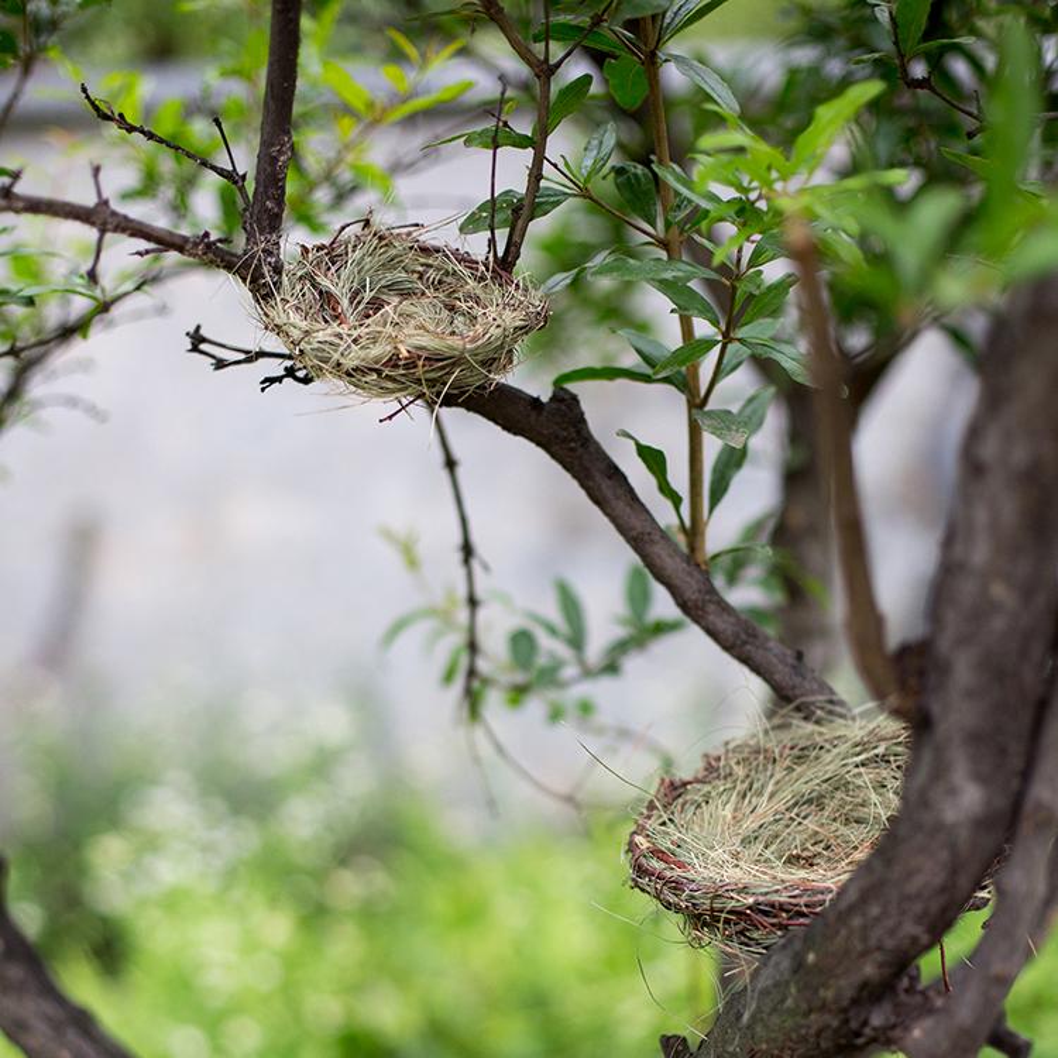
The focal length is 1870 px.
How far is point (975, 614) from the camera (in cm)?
57.5
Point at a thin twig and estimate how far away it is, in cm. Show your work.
Pixel: (686, 320)
Opposite edges: (648, 16), (703, 566)
Apparent span = √((703 - 648)² + (566 - 16)²) = 553 px
Real span ≈ 24.0 cm
Distance = focal length × real span / apparent span = 1870 × 24.0 / 553 = 81.2 cm
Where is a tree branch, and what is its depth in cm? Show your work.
Pixel: (842, 471)
Opposite edges: (800, 222), (880, 700)
Apparent span = √((880 - 800)² + (700 - 222)²) = 485 px
Real span ≈ 16.4 cm
Distance = focal length × real span / apparent span = 1870 × 16.4 / 485 = 63.2 cm
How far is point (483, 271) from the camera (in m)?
0.780
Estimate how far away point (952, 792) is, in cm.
59.2
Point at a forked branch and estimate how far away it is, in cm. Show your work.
Pixel: (651, 538)
Opposite edges: (501, 385), (817, 710)
Apparent span = √((817 - 501)² + (710 - 385)²) = 453 px
Real span ≈ 19.5 cm
Distance = focal length × real span / apparent span = 1870 × 19.5 / 453 = 80.5 cm
